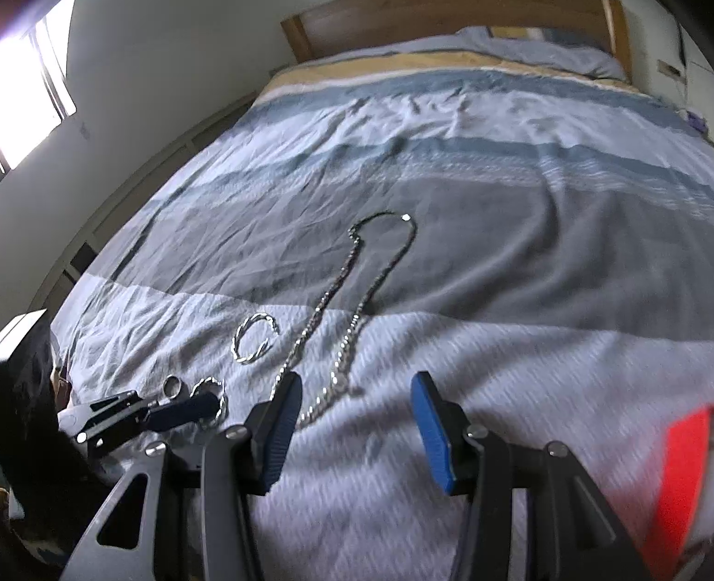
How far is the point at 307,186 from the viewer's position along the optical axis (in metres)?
0.307

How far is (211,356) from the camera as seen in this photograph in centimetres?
18.6

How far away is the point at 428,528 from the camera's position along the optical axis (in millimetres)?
88

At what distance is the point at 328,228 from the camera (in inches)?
9.40

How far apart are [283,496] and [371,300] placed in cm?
12.5

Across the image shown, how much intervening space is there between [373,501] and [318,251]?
178 mm

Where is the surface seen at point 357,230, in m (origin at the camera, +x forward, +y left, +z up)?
(0.226, 0.000, 0.048)

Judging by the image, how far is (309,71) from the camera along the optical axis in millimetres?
966

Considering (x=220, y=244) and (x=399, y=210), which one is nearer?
(x=399, y=210)

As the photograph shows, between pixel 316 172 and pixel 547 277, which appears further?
pixel 316 172

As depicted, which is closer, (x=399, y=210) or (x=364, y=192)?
(x=399, y=210)

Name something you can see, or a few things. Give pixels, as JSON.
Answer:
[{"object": "window", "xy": [27, 85]}, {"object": "ring", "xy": [174, 387]}]

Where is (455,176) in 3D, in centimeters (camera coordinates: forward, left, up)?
(24.3, -9.3, 10.9)

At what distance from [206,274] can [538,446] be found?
299 millimetres

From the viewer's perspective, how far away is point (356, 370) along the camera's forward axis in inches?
5.84

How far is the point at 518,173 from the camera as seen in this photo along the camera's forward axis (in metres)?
0.225

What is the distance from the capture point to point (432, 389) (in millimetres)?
102

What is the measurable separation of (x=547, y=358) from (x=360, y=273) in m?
0.130
